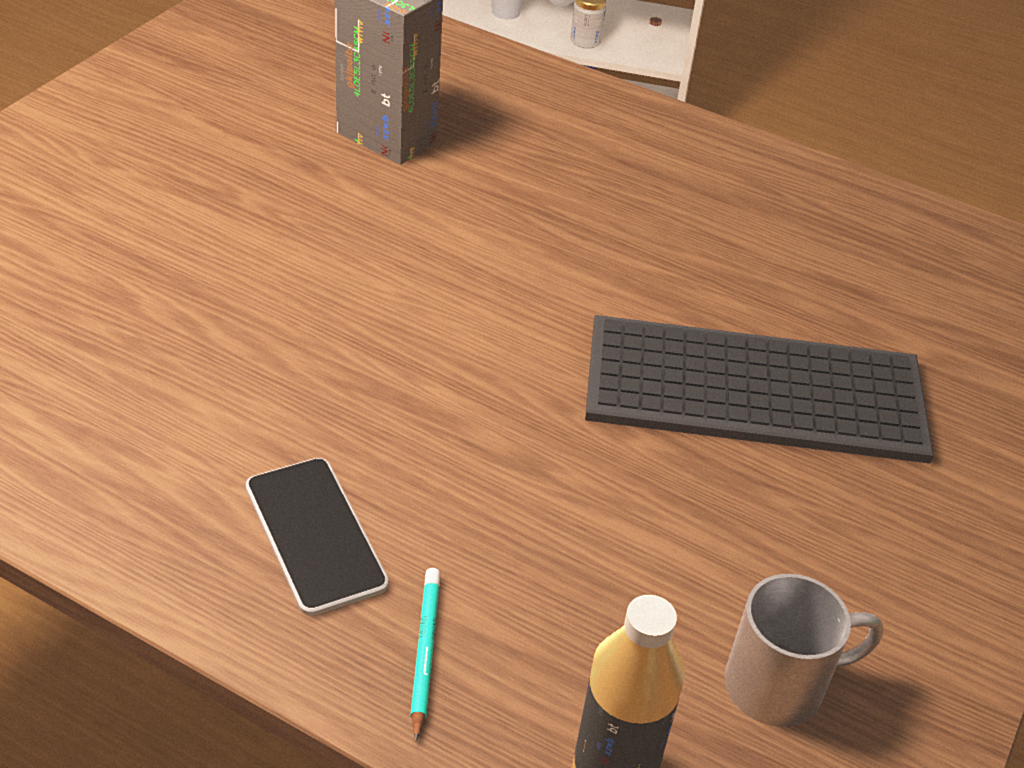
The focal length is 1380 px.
how long the keyboard in real life

It comes to about 300mm.

Give me the range from the camera to the phone.

The depth is 1077mm.

Let's figure out how wide the phone is.

Just about 70mm.

How far do you reckon the bottle located at <632, 691> is from the marker located at <425, 650>?

About 209mm.

